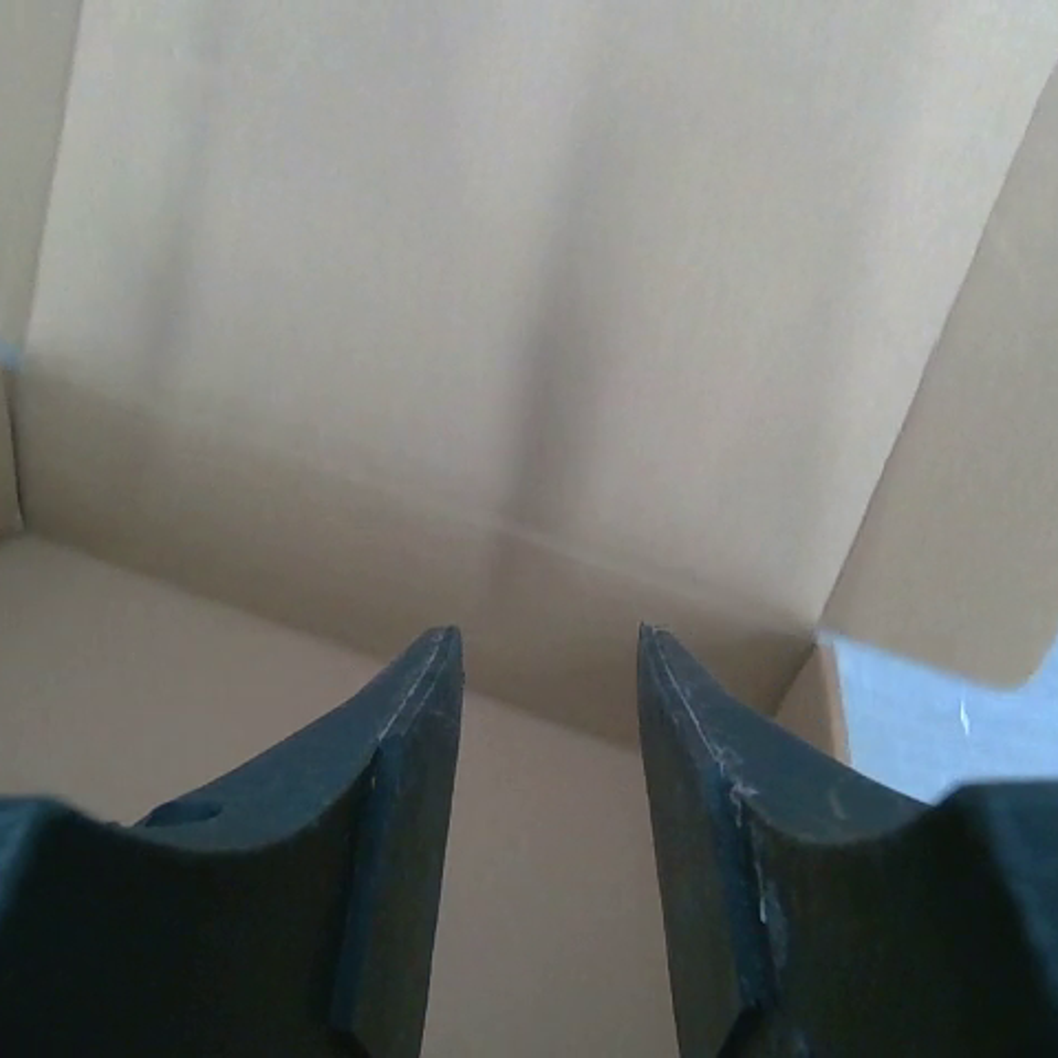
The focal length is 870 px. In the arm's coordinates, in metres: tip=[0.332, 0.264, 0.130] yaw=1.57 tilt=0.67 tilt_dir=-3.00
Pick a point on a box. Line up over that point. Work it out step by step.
Box: at (558, 325)
Going straight down, the gripper lands at: (591, 517)
Gap right in the image ~ -0.009 m
Gap up in the image ~ 0.057 m
Image right, in the arm's axes = (cos(yaw), sin(yaw)) = (cos(1.57), sin(1.57)) = (0.001, 1.000)
Image up, in the arm's axes = (-sin(yaw), cos(yaw)) = (-1.000, 0.001)
Move = gap right * image right + gap up * image up = -0.009 * (0.001, 1.000) + 0.057 * (-1.000, 0.001) = (-0.057, -0.009) m
New position = tip + move = (0.332, 0.264) + (-0.057, -0.009) = (0.275, 0.255) m
Distance to move = sqrt((-0.057)**2 + (-0.009)**2) = 0.058 m
Lined up before the move (within 0.02 m)? 0.058 >= 0.02, so no
